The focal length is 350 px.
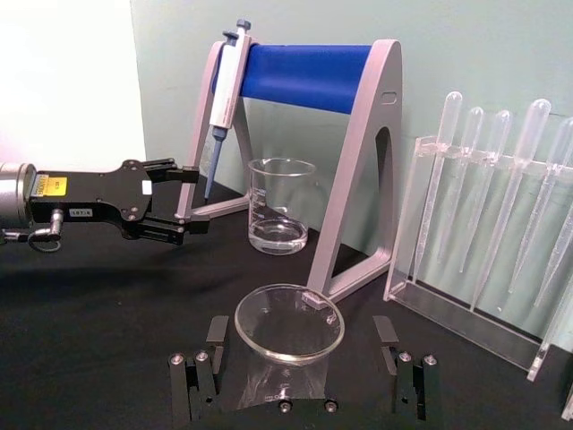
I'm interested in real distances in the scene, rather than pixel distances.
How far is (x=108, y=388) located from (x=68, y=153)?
2.764ft

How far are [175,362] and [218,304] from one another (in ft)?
0.827

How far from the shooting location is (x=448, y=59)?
0.370 metres

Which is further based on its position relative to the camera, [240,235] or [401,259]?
[240,235]

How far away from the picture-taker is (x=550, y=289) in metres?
0.349

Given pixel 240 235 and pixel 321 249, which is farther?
pixel 240 235

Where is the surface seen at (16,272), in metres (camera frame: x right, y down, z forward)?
(-0.314, 0.068, 0.410)

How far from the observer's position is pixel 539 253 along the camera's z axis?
1.141 ft

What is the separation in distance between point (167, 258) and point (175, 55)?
53.3 centimetres

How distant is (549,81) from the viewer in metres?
0.312

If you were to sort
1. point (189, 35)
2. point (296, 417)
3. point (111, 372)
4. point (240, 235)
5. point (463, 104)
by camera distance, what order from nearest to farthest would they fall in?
point (296, 417) < point (111, 372) < point (463, 104) < point (240, 235) < point (189, 35)

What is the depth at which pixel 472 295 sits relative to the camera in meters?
0.407

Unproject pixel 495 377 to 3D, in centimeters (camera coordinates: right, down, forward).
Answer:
(18.7, 14.4, 30.9)

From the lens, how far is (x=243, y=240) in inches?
20.55

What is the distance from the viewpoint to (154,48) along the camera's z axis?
0.853 metres

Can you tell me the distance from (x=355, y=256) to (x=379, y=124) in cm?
21.7

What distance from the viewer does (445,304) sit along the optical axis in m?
0.396

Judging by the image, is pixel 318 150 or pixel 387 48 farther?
pixel 318 150

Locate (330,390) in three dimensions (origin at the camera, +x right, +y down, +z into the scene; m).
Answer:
(0.039, 0.145, 0.291)

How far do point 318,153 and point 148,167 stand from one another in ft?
0.877

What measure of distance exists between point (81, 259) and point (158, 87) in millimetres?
584

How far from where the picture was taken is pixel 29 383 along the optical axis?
0.275 meters

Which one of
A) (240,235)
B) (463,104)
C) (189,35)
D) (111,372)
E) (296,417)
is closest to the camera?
(296,417)
